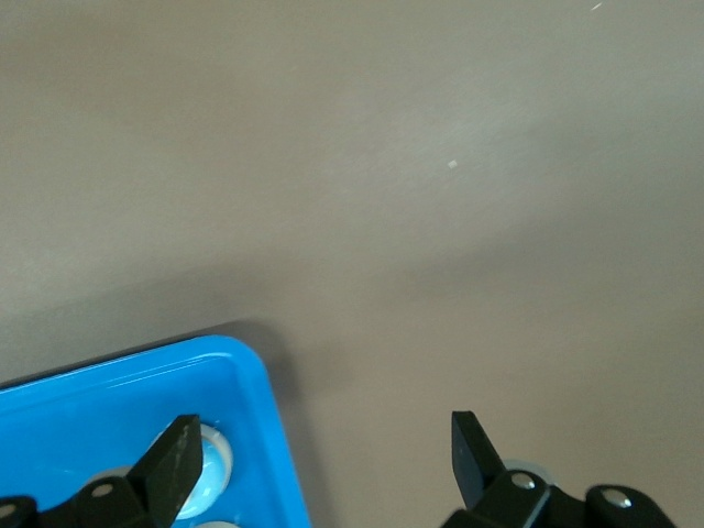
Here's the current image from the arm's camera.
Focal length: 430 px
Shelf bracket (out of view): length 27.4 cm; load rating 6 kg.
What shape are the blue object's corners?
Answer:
Rounded
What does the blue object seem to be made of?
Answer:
Shiny plastic
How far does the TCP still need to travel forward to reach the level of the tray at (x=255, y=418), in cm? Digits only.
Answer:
13.1
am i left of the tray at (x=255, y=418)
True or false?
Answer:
false
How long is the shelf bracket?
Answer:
27.4 cm
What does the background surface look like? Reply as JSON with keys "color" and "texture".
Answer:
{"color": "greyish beige", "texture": "smooth"}
